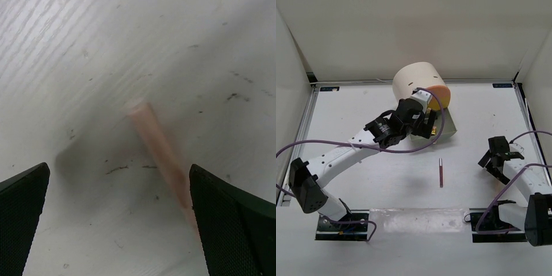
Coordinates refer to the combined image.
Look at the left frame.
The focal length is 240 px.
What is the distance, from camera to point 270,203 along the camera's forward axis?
87mm

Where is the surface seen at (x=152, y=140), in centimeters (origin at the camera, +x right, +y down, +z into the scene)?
(0.9, 0.2, 15.1)

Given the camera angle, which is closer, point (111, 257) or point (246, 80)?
point (246, 80)

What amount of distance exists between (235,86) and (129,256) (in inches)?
5.87

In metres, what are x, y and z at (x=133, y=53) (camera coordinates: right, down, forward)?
(-0.003, -0.046, 0.131)

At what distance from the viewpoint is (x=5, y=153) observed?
151 mm

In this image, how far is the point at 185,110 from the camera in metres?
0.144

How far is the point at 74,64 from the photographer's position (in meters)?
0.132

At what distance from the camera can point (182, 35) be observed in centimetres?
12.8

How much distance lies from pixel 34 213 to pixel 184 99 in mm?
106

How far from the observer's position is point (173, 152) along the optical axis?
15.4cm

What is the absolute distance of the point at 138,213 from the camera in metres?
0.171

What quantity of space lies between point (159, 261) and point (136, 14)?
0.590ft

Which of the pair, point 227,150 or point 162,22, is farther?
point 227,150

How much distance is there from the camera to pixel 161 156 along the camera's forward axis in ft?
0.508

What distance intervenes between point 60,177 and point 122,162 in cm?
4.4

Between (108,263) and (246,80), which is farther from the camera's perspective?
(108,263)
